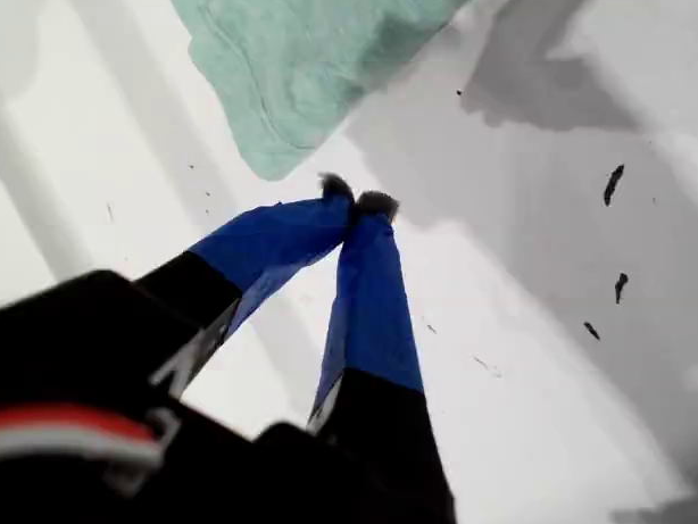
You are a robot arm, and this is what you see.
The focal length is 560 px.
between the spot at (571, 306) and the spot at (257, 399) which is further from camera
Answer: spot at (257, 399)
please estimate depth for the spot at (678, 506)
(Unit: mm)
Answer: 206
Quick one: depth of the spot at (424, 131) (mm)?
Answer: 196
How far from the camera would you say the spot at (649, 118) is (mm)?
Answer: 152
